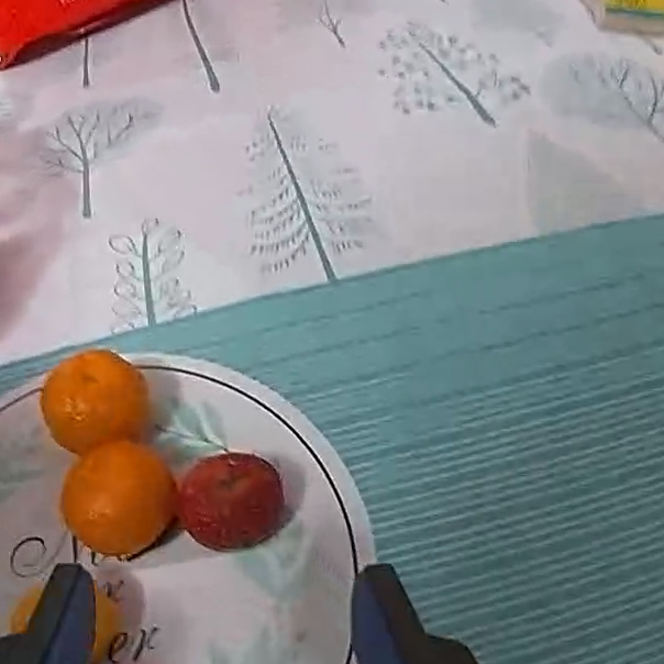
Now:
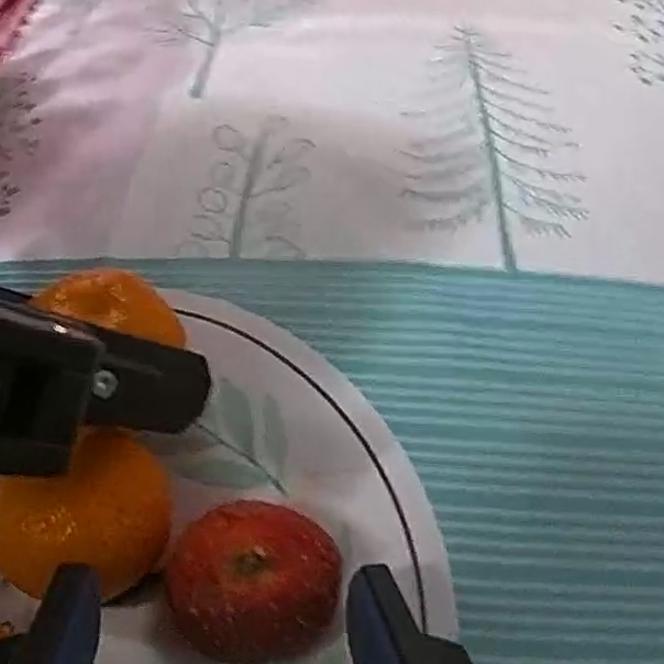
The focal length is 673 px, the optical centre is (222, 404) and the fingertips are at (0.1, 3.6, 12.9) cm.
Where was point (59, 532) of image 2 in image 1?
[111, 502]
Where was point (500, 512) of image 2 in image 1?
[375, 421]
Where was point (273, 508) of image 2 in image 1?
[231, 453]
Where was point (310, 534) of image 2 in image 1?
[257, 460]
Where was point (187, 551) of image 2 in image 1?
[189, 488]
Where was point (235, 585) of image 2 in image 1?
[223, 494]
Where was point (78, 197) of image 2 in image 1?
[28, 310]
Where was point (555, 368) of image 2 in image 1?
[384, 329]
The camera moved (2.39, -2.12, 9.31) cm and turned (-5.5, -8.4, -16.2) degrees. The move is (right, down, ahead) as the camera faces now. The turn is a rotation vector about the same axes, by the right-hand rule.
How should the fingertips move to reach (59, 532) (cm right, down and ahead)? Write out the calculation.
Same point in image 1: (111, 502)
Lens distortion: small
Corrected for the turn = (111, 502) rotated by (5.5, 8.4, 16.2) degrees = (197, 416)
Disparity in x = 197 - 59 = 138 px
Pixels from centre = 197 - 222 = -25 px
Depth = (focal length * move right - pixels from centre * move ahead) / disparity = (673 * 2.39 - (-25) * 9.31) / 138 = (1608.47 - (-232.75)) / 138 = 1841.22 / 138 = 13.3 cm
Right of the camera = (x - centre x) * depth / focal length = (59 - 222) * 13.3 / 673 = -3.2 cm
Down from the camera = (y - centre y) * depth / focal length = (532 - 404) * 13.3 / 673 = 2.5 cm
From the fingertips = (right, down, depth) - fingertips = (-3.2, 2.5, 13.3) - (0.1, 3.6, 12.9) = (-3.3, -1.1, 0.4) cm
Would the fingertips close on that exact spot? maybe
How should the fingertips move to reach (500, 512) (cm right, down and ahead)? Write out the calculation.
Same point in image 1: (375, 421)
Lens distortion: too large to triangulate
Depth by eye ~ 14.2 cm
Right of the camera ~ 6.3 cm
Down from the camera ~ 2.5 cm
From the fingertips = (right, down, depth) - fingertips = (6.3, 2.5, 14.2) - (0.1, 3.6, 12.9) = (6.2, -1.1, 1.3) cm
Would the fingertips close on that exact spot? no
